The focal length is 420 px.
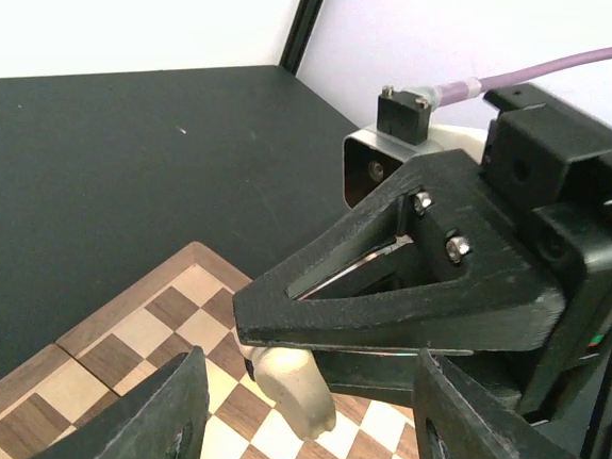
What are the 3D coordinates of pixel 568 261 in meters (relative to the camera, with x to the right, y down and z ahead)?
(0.057, 0.007, 0.090)

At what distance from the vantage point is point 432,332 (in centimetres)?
10.0

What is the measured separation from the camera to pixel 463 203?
0.12 m

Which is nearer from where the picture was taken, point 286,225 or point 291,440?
point 291,440

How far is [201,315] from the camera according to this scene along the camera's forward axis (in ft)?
1.08

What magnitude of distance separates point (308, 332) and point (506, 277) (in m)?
0.05

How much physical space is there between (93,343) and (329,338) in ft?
0.78

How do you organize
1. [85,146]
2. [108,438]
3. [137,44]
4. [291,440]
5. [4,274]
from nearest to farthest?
[108,438], [291,440], [4,274], [85,146], [137,44]

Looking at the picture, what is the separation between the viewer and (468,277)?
0.10 metres

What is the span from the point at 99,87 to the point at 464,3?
524 millimetres

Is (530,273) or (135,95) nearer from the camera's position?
(530,273)

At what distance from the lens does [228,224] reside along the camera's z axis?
1.463ft

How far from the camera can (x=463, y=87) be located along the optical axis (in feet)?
0.64

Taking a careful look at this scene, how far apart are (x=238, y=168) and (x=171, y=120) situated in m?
0.12

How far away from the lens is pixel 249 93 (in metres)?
0.68

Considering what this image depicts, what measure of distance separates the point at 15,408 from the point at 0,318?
85mm

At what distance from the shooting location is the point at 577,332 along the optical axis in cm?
10.1

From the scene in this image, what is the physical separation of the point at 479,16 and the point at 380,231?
603mm

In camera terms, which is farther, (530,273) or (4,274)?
(4,274)

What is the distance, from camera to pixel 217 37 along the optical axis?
69.3 centimetres

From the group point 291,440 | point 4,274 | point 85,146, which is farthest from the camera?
point 85,146

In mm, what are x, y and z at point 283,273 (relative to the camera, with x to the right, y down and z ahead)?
(-7, 13, 122)

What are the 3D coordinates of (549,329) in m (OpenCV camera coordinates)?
(0.057, 0.024, 0.097)
